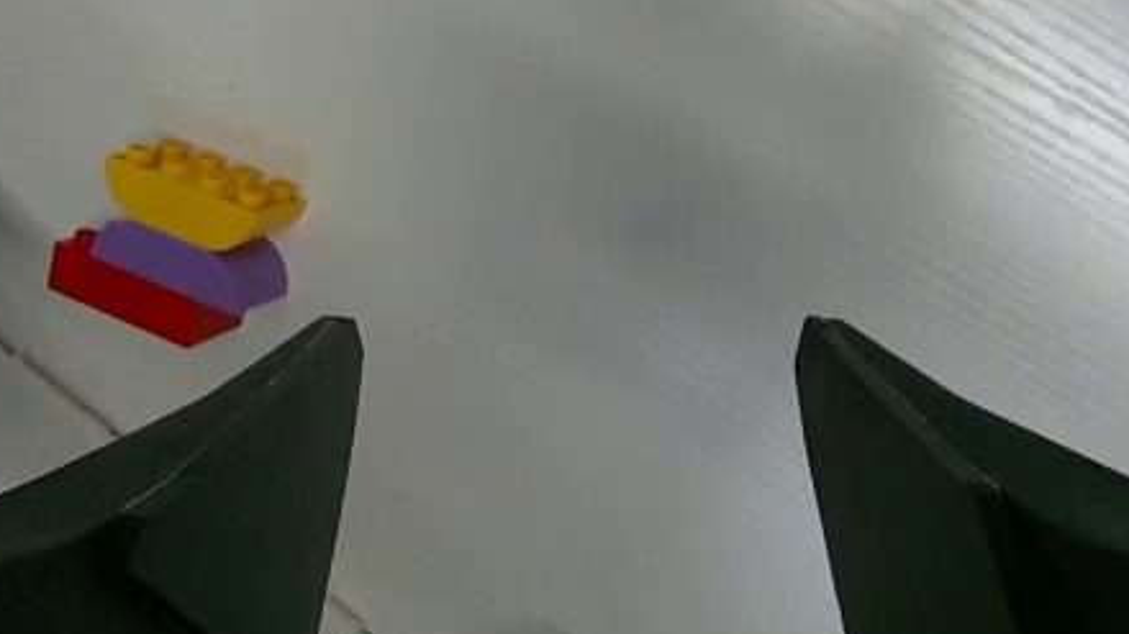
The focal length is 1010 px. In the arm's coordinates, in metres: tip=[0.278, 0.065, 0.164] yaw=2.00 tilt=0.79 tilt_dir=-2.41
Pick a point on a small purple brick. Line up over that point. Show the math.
Small purple brick: pixel (237, 281)
Going straight down, the gripper lands at: (747, 198)
Gap right in the image ≈ -0.171 m
Gap up in the image ≈ -0.031 m
Image right, in the arm's axes = (cos(yaw), sin(yaw)) = (cos(2.00), sin(2.00)) = (-0.416, 0.909)
Image up, in the arm's axes = (-sin(yaw), cos(yaw)) = (-0.909, -0.416)
Move = gap right × image right + gap up × image up = -0.171 × (-0.416, 0.909) + (-0.031) × (-0.909, -0.416) = (0.099, -0.143) m
Target = tip + move = (0.278, 0.065) + (0.099, -0.143) = (0.377, -0.078) m
Length of the move = √(0.099² + (-0.143)²) = 0.174 m
Already lined up (within 0.02 m)? 0.174 ≥ 0.02, so no
